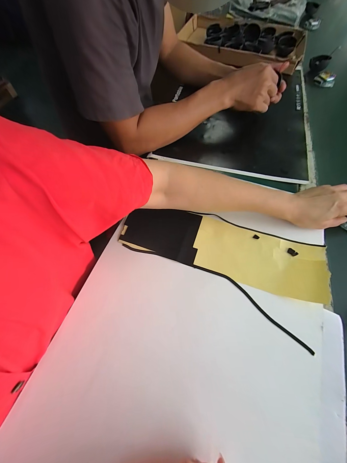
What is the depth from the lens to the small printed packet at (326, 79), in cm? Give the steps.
Opposite edges: (313, 79), (335, 79)
Physical span across the view ≈ 7.2 cm
Span in pixels = 335 - 313 = 22 px
Focal length ≈ 190 px
Distance = focal length × physical span / span in pixels = 190 × 7.2 / 22 = 62.2 cm
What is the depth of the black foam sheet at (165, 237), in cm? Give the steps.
Opposite edges: (125, 220), (195, 240)
Physical span across the view ≈ 13.7 cm
Span in pixels = √((195 - 125)² + (240 - 220)²) = 73 px
Distance = focal length × physical span / span in pixels = 190 × 13.7 / 73 = 35.7 cm
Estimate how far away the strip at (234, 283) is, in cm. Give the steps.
Opposite edges: (119, 238), (314, 352)
Physical span across the view ≈ 37.6 cm
Span in pixels = √((314 - 119)² + (352 - 238)²) = 226 px
Distance = focal length × physical span / span in pixels = 190 × 37.6 / 226 = 31.6 cm
